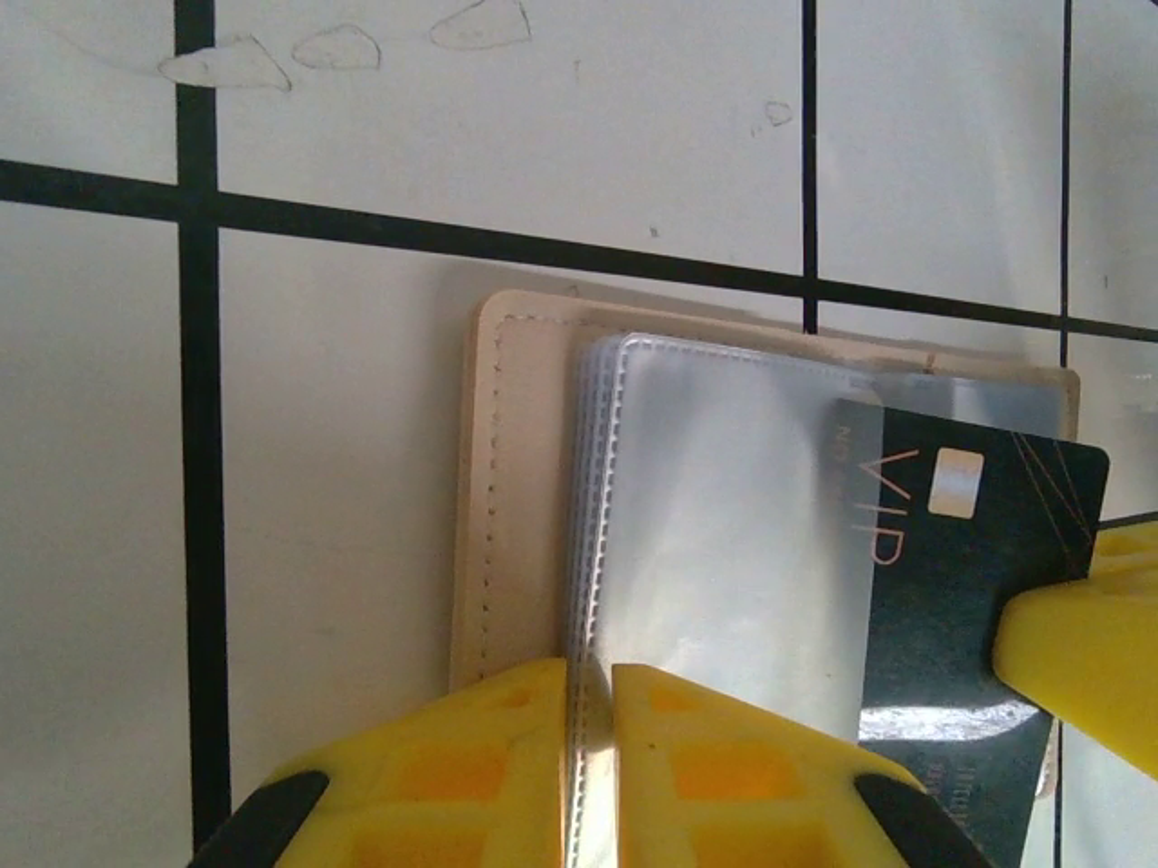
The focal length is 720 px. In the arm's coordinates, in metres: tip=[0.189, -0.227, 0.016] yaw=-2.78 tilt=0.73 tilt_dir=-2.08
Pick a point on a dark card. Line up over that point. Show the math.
Dark card: at (977, 525)
Spot straight below the gripper: (546, 677)
Error right in the picture ≈ 0.070 m
Error up in the picture ≈ 0.018 m
Picture right, in the arm's axes = (cos(yaw), sin(yaw)) = (cos(-2.78), sin(-2.78)) = (-0.935, -0.354)
Picture up, in the arm's axes = (-sin(yaw), cos(yaw)) = (0.354, -0.935)
Move = error right × picture right + error up × picture up = 0.070 × (-0.935, -0.354) + 0.018 × (0.354, -0.935) = (-0.059, -0.042) m
Goal = tip + move = (0.189, -0.227) + (-0.059, -0.042) = (0.130, -0.269) m
Distance to move = √((-0.059)² + (-0.042)²) = 0.072 m
Lined up already (within 0.02 m)? 0.072 ≥ 0.02, so no
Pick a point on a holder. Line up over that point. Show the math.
Holder: at (516, 489)
Spot straight below the gripper: (546, 677)
Error right in the picture ≈ -0.006 m
Error up in the picture ≈ 0.027 m
Picture right, in the arm's axes = (cos(yaw), sin(yaw)) = (cos(-2.78), sin(-2.78)) = (-0.935, -0.354)
Picture up, in the arm's axes = (-sin(yaw), cos(yaw)) = (0.354, -0.935)
Move = error right × picture right + error up × picture up = -0.006 × (-0.935, -0.354) + 0.027 × (0.354, -0.935) = (0.015, -0.023) m
Goal = tip + move = (0.189, -0.227) + (0.015, -0.023) = (0.204, -0.250) m
Distance to move = √(0.015² + (-0.023)²) = 0.027 m
Lined up already (within 0.02 m)? 0.027 ≥ 0.02, so no
